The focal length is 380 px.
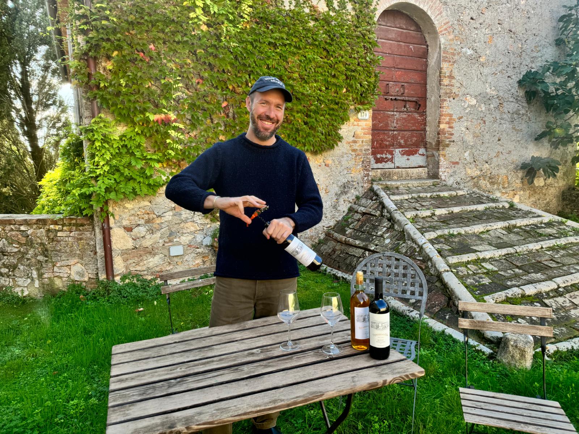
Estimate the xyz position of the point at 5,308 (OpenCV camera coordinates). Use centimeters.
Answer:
(-337, 109, 455)

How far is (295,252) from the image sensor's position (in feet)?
6.37

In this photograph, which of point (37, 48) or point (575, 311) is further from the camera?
point (37, 48)

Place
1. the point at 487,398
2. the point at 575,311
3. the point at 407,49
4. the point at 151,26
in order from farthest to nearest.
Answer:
1. the point at 407,49
2. the point at 151,26
3. the point at 575,311
4. the point at 487,398

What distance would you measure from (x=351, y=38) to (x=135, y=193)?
4123 millimetres

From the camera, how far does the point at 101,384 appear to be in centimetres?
300

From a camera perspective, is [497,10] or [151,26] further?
[497,10]

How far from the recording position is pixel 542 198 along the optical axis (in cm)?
859

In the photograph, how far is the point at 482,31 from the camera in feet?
24.0

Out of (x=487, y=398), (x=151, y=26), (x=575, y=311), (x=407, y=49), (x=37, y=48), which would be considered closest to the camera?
(x=487, y=398)

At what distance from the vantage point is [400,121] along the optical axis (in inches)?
284

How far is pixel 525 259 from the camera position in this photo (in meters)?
4.70

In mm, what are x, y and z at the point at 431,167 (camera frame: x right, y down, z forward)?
(2748, -946, 7387)

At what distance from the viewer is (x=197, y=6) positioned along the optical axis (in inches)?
192

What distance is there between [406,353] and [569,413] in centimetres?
108

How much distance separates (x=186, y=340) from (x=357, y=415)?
1363mm

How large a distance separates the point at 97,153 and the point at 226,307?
10.7 ft

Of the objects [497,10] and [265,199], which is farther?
[497,10]

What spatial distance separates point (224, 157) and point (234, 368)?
126 centimetres

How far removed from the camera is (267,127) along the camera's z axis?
92.8 inches

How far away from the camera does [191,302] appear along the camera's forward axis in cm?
457

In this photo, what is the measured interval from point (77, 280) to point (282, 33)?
173 inches

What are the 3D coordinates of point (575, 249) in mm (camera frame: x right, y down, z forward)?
(3815, 432, 5105)
